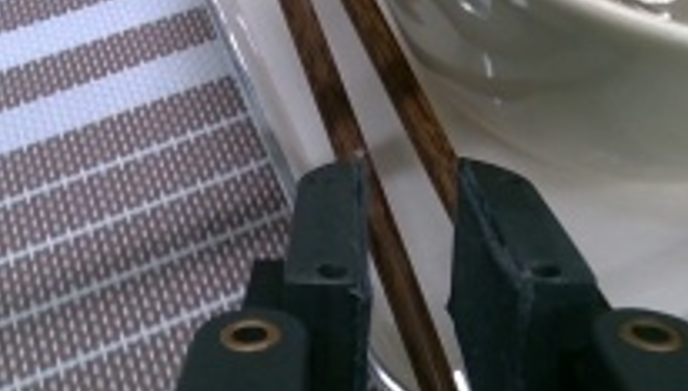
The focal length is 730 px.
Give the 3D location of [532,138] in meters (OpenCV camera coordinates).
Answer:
(0.032, -0.010, 0.124)

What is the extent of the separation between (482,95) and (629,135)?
2.4 centimetres

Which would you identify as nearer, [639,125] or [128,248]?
[639,125]

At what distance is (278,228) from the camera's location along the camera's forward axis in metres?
0.145

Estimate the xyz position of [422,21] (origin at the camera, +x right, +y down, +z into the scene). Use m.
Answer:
(0.012, -0.027, 0.114)

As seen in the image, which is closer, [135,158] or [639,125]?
[639,125]

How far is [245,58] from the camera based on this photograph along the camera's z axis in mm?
156

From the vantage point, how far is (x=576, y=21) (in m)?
0.086

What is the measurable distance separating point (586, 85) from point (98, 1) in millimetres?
123

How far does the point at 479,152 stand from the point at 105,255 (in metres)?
0.078

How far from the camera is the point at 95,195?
0.485 ft

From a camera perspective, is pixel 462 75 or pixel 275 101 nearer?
pixel 462 75

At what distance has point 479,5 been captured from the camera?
3.77 inches

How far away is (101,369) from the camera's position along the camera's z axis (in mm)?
131

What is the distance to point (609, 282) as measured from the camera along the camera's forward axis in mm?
138

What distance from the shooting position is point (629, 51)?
87 mm

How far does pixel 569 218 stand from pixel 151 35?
102 mm
